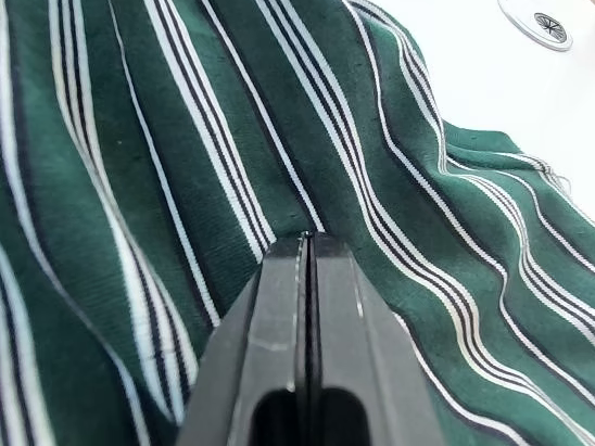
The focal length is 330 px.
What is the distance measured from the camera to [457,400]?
87 millimetres

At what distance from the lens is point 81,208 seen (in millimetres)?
78

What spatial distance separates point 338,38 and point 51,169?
93 millimetres

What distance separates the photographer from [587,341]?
105mm

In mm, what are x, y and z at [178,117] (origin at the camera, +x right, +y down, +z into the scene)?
(-34, -30, 96)

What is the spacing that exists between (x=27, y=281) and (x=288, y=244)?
5.8 cm

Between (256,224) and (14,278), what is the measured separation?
5.5cm

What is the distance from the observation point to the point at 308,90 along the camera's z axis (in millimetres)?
109

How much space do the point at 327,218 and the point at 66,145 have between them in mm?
70

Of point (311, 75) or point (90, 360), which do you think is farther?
point (311, 75)

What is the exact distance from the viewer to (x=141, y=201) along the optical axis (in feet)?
0.29

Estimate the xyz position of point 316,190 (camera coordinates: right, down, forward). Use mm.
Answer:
(6, -10, 99)

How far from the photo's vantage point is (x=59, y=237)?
0.07m

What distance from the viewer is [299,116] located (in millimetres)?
105

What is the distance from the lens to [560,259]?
0.381 ft

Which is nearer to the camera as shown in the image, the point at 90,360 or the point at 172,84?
the point at 90,360

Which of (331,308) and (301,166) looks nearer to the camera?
(331,308)

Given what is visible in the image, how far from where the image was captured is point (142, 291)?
7.5 centimetres

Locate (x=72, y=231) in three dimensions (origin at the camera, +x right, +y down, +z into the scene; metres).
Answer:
(-0.051, 0.002, 0.075)

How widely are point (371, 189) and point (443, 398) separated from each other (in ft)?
0.21

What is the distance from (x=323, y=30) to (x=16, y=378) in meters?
0.12
